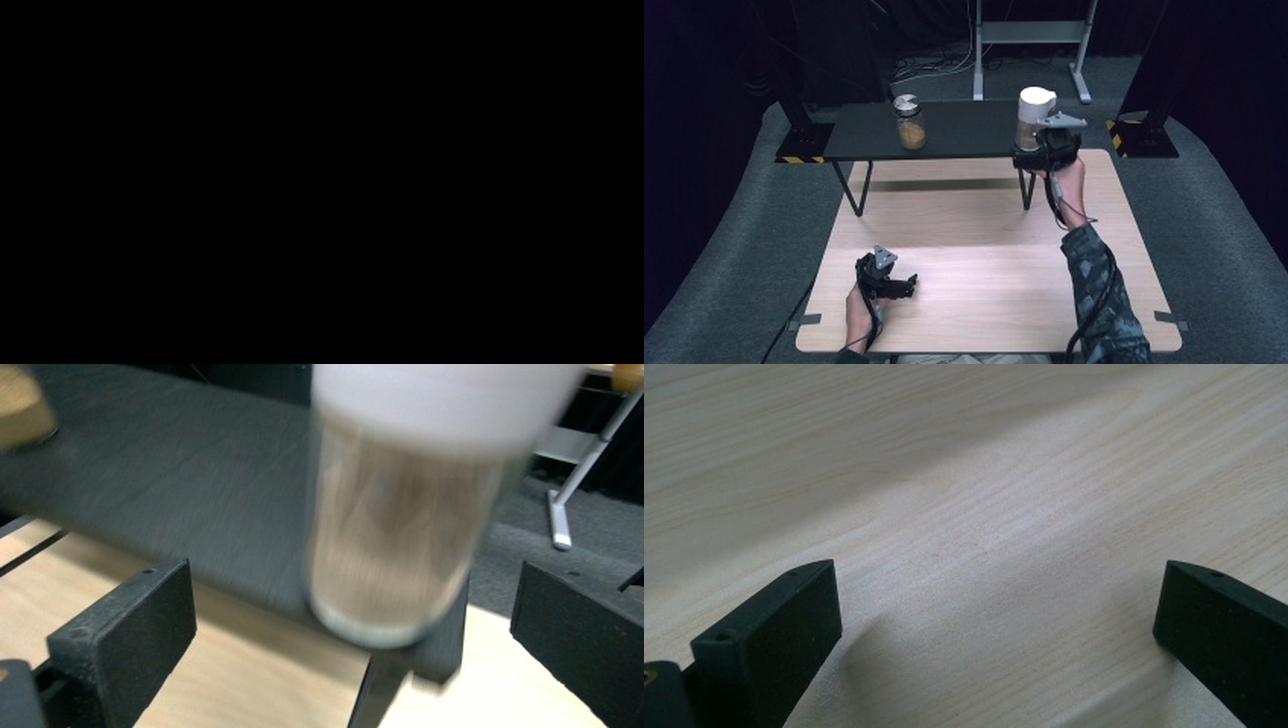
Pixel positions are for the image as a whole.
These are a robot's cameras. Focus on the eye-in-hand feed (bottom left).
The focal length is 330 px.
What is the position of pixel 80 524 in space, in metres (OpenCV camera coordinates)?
(-0.132, -0.012, 0.179)

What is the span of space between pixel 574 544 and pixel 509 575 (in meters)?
0.531

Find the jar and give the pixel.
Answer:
(403, 507)

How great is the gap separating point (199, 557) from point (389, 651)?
0.101 m

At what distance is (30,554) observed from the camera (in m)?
0.427

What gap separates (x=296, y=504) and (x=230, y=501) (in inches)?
1.59

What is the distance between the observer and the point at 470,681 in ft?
1.147

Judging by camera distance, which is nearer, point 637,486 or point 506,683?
point 506,683

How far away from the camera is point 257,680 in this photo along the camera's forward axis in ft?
1.087

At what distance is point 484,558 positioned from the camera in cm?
161.8

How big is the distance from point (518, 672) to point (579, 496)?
2.317m

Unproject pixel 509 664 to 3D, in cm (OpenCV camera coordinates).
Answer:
(21.0, 13.4, 36.6)

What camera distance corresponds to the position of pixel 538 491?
6.945 feet

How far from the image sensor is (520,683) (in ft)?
1.152

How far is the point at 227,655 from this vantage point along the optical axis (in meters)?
0.348

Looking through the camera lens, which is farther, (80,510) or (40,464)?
(40,464)

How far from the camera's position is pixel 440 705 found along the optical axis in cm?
33.0
